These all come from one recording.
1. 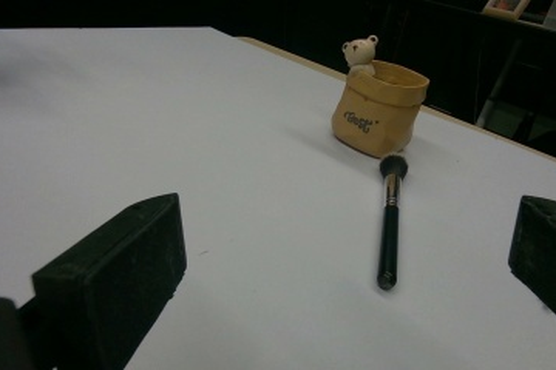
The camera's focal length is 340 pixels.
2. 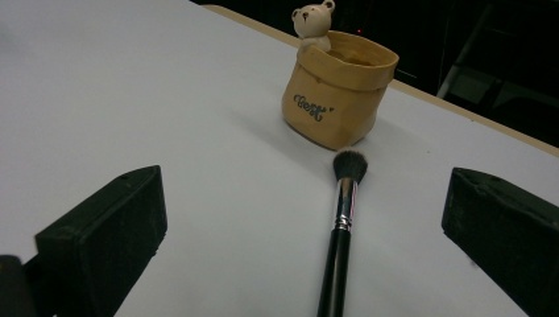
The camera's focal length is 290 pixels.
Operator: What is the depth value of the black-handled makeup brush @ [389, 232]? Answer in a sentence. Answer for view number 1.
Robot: The distance between the lens and the black-handled makeup brush @ [389, 232] is 23.0 centimeters.
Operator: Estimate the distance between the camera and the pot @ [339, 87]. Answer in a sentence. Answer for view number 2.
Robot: The distance from the camera to the pot @ [339, 87] is 21.0 centimeters.
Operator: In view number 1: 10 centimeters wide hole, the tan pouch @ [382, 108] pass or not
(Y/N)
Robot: Y
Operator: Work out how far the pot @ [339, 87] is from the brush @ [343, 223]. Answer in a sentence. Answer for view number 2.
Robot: The 3D distance between the pot @ [339, 87] and the brush @ [343, 223] comes to 9.9 centimeters.
